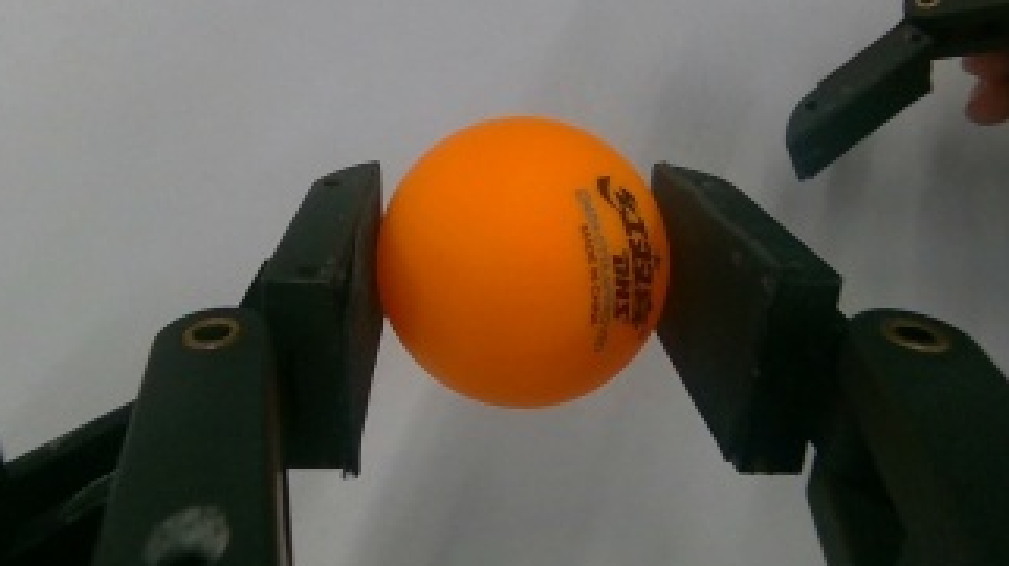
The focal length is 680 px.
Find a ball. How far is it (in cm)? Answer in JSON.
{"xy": [523, 281], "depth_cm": 7.8}
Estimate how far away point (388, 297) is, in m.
0.090
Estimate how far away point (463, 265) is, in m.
0.080
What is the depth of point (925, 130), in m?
0.231
